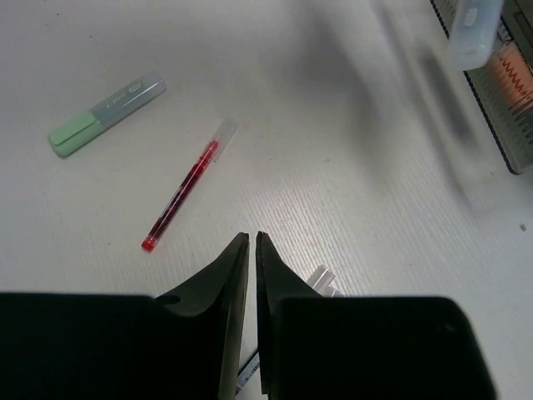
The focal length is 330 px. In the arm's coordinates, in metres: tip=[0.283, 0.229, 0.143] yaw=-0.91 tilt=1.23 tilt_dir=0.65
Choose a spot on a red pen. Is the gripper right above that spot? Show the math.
Red pen: at (182, 195)
Where the gripper would land: (252, 277)
Gap right in the picture ~ -0.063 m
Gap up in the picture ~ 0.069 m
Picture right, in the arm's axes = (cos(yaw), sin(yaw)) = (cos(-0.91), sin(-0.91)) = (0.614, -0.790)
Picture up, in the arm's axes = (-sin(yaw), cos(yaw)) = (0.790, 0.614)
Move = gap right * picture right + gap up * picture up = -0.063 * (0.614, -0.790) + 0.069 * (0.790, 0.614) = (0.016, 0.092) m
Target = tip + move = (0.283, 0.229) + (0.016, 0.092) = (0.299, 0.321) m
Distance to move = sqrt(0.016**2 + 0.092**2) = 0.093 m
Lined up (within 0.02 m)? 0.093 >= 0.02, so no
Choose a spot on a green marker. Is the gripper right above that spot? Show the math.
Green marker: at (107, 114)
Where the gripper would land: (252, 277)
Gap right in the picture ~ -0.138 m
Gap up in the picture ~ 0.143 m
Picture right, in the arm's axes = (cos(yaw), sin(yaw)) = (cos(-0.91), sin(-0.91)) = (0.614, -0.790)
Picture up, in the arm's axes = (-sin(yaw), cos(yaw)) = (0.790, 0.614)
Move = gap right * picture right + gap up * picture up = -0.138 * (0.614, -0.790) + 0.143 * (0.790, 0.614) = (0.028, 0.197) m
Target = tip + move = (0.283, 0.229) + (0.028, 0.197) = (0.311, 0.426) m
Distance to move = sqrt(0.028**2 + 0.197**2) = 0.199 m
Lined up (within 0.02 m)? 0.199 >= 0.02, so no
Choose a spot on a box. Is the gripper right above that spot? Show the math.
Box: at (509, 108)
Where the gripper would land: (252, 277)
Gap right in the picture ~ 0.201 m
Gap up in the picture ~ 0.126 m
Picture right, in the arm's axes = (cos(yaw), sin(yaw)) = (cos(-0.91), sin(-0.91)) = (0.614, -0.790)
Picture up, in the arm's axes = (-sin(yaw), cos(yaw)) = (0.790, 0.614)
Move = gap right * picture right + gap up * picture up = 0.201 * (0.614, -0.790) + 0.126 * (0.790, 0.614) = (0.223, -0.081) m
Target = tip + move = (0.283, 0.229) + (0.223, -0.081) = (0.506, 0.148) m
Distance to move = sqrt(0.223**2 + (-0.081)**2) = 0.237 m
Lined up (within 0.02 m)? 0.237 >= 0.02, so no
